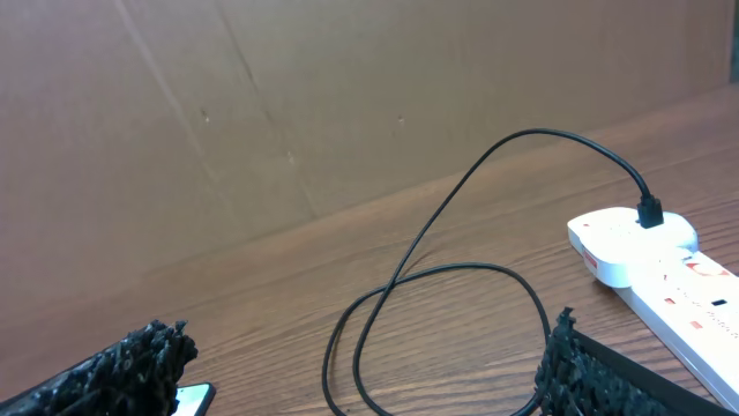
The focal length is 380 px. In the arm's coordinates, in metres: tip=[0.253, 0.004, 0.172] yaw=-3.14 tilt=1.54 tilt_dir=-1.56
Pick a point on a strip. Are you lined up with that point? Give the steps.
Strip: pixel (701, 314)
Where the gripper would land if lowered straight down: below the picture
Error right in the picture ≈ 0.168 m
Error up in the picture ≈ 0.115 m
Picture right, in the arm's axes = (cos(yaw), sin(yaw)) = (cos(-3.14), sin(-3.14)) = (-1.000, -0.002)
Picture up, in the arm's axes = (-sin(yaw), cos(yaw)) = (0.002, -1.000)
Move = error right × picture right + error up × picture up = 0.168 × (-1.000, -0.002) + 0.115 × (0.002, -1.000) = (-0.168, -0.115) m
Goal = tip + move = (0.253, 0.004) + (-0.168, -0.115) = (0.085, -0.111) m
Length of the move = √((-0.168)² + (-0.115)²) = 0.204 m
Lined up (within 0.02 m)? 0.204 ≥ 0.02, so no
